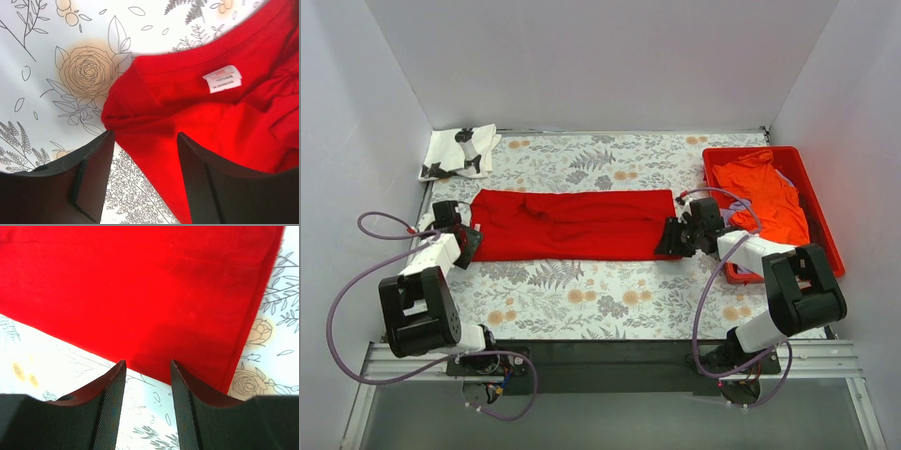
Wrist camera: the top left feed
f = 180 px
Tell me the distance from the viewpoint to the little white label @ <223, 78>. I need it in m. 0.150
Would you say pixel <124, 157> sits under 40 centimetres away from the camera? yes
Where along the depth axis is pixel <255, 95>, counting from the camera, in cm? 17.9
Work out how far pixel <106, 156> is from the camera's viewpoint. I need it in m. 0.126
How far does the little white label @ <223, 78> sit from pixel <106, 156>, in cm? 11.0
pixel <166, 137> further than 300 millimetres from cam no
